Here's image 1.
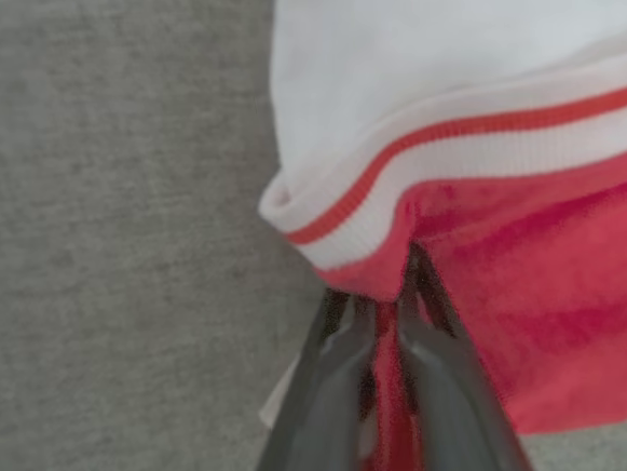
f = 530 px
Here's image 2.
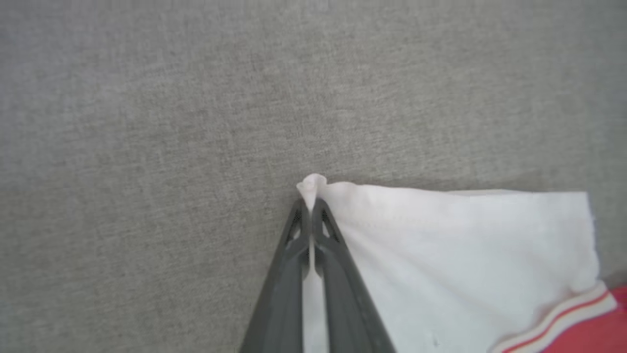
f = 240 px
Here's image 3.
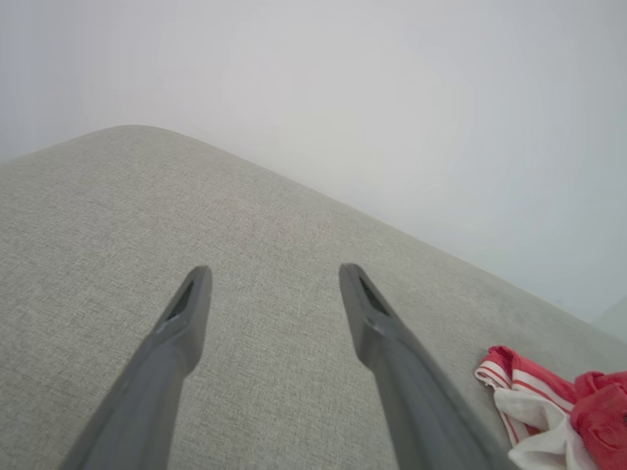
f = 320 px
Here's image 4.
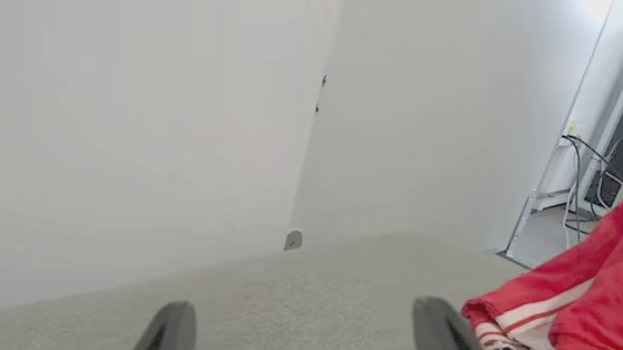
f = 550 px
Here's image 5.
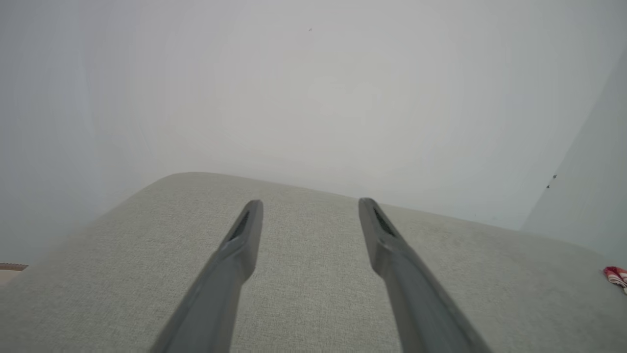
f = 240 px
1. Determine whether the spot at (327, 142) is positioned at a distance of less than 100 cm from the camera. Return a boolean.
true
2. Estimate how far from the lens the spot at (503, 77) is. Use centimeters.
59.3 cm
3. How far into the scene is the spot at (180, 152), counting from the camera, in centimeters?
69.6 cm
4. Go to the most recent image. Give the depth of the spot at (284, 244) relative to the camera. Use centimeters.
34.2 cm
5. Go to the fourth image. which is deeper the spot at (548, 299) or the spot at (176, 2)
the spot at (176, 2)
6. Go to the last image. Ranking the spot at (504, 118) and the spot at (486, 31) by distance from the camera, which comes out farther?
the spot at (504, 118)
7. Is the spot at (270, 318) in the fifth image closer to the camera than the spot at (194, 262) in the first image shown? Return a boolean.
false
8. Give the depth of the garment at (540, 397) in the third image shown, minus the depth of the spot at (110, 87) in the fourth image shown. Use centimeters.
-20.7 cm
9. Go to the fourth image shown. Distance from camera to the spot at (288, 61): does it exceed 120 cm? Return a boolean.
false
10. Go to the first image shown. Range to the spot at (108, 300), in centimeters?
10.9 cm
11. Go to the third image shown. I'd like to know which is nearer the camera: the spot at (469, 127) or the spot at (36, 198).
the spot at (36, 198)
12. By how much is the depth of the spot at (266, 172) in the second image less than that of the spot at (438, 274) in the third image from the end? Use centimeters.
28.8 cm
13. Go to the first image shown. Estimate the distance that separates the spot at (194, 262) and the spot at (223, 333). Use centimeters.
1.6 cm
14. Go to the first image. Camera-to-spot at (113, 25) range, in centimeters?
9.4 cm
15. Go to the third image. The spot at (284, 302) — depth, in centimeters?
26.1 cm
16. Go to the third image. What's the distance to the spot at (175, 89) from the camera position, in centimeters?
59.3 cm
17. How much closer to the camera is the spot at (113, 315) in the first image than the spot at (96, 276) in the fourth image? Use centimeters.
39.9 cm
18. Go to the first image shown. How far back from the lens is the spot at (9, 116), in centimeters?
9.9 cm
